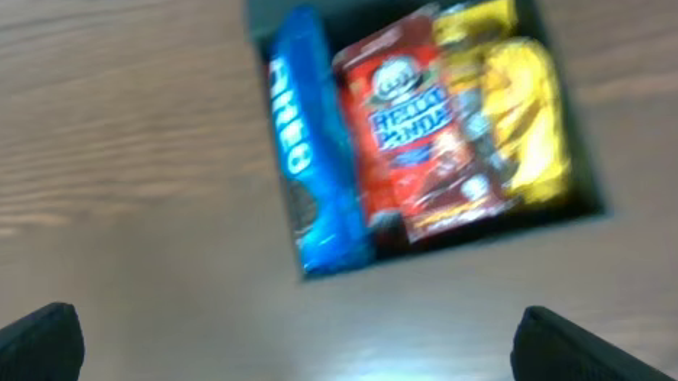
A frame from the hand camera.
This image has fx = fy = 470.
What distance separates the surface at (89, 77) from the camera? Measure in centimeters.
43.9
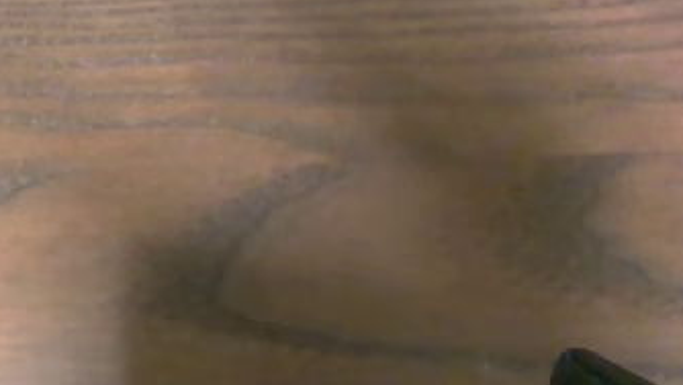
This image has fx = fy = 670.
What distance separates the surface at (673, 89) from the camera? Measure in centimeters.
20.3
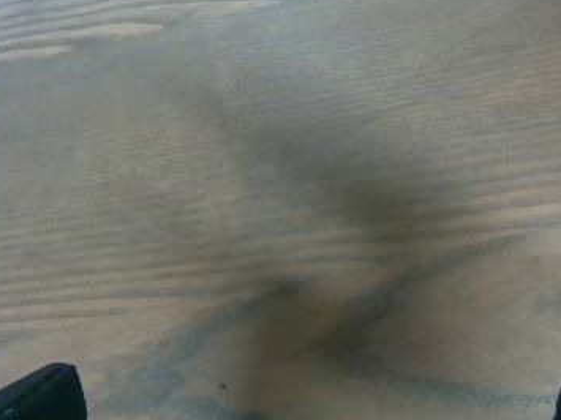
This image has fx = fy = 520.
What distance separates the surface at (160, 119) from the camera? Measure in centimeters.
30.1
